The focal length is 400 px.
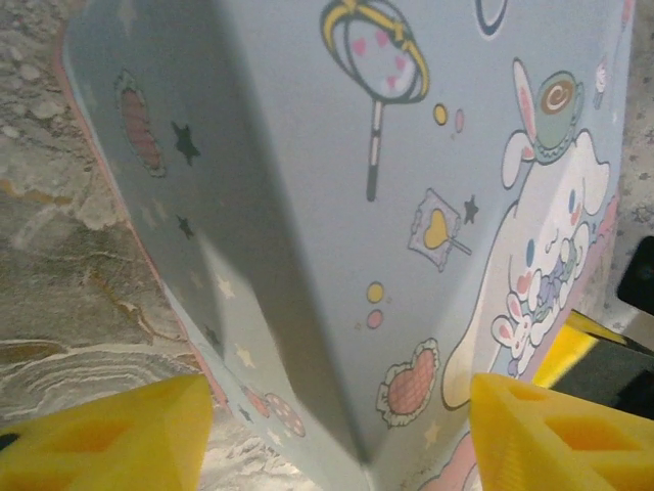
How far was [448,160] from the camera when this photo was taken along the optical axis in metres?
0.069

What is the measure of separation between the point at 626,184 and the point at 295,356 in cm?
61.7

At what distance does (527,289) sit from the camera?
0.107m

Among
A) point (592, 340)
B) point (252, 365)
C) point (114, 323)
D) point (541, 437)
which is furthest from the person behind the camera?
point (592, 340)

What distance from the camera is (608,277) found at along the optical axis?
528 millimetres

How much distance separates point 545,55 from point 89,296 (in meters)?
0.122

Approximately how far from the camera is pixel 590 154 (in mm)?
127

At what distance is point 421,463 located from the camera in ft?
0.271

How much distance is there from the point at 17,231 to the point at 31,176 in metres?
0.012

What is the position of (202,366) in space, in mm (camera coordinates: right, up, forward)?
(-36, -36, 119)

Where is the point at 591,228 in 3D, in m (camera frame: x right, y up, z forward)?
(0.095, 0.006, 0.141)

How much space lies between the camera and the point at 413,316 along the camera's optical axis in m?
0.070

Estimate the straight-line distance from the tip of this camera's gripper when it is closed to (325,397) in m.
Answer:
0.027

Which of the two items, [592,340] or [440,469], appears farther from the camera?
[592,340]

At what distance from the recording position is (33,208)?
88 mm

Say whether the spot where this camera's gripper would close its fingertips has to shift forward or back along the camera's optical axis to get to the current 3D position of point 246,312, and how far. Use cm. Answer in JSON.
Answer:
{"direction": "back", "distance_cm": 2.0}

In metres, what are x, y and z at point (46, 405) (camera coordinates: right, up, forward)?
(-0.068, -0.039, 0.096)

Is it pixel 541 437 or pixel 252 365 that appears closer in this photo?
pixel 541 437

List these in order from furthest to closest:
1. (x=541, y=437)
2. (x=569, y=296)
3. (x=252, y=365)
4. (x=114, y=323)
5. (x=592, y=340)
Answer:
(x=592, y=340) > (x=569, y=296) > (x=114, y=323) > (x=252, y=365) > (x=541, y=437)

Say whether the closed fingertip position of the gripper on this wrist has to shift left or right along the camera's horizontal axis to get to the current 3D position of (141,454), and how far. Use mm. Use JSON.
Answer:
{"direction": "left", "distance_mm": 31}

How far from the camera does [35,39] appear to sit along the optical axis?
83 millimetres

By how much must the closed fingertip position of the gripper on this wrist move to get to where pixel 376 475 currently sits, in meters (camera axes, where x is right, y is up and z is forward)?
(0.008, -0.007, -0.020)

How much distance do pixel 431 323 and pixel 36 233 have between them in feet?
0.289

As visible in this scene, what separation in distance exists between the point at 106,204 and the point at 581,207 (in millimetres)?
141

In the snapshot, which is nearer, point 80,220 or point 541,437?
point 541,437

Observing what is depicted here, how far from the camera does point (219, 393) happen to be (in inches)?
4.78

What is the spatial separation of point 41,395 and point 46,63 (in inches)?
3.00
